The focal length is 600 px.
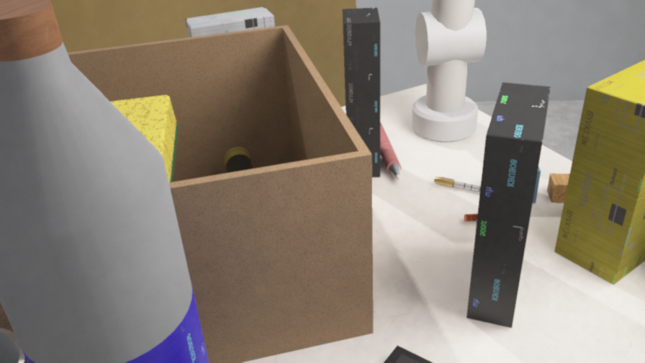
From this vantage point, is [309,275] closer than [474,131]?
Yes

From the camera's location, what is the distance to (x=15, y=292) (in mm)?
255

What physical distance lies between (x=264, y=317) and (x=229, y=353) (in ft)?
0.14

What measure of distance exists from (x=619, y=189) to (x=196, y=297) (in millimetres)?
347

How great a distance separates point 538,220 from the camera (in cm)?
61.5

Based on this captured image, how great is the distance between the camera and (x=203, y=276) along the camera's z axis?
423mm

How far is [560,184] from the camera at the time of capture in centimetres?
62.7

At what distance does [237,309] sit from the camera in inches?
17.58

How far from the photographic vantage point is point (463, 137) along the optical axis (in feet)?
2.49

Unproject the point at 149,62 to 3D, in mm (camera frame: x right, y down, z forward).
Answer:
(-182, -125, 631)

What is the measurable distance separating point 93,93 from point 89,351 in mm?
116

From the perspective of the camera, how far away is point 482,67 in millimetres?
2845

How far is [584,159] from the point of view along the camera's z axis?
50.6cm

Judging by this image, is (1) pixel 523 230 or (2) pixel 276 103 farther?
(2) pixel 276 103

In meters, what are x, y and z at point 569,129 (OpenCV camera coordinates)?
(1.091, -0.231, 2.652)

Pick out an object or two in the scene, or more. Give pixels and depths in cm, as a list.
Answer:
- plug (455,184): 66.8 cm
- cube (557,187): 62.8 cm
- box (506,201): 43.2 cm

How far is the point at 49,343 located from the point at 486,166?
296 mm

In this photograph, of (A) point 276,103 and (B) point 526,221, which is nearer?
(B) point 526,221
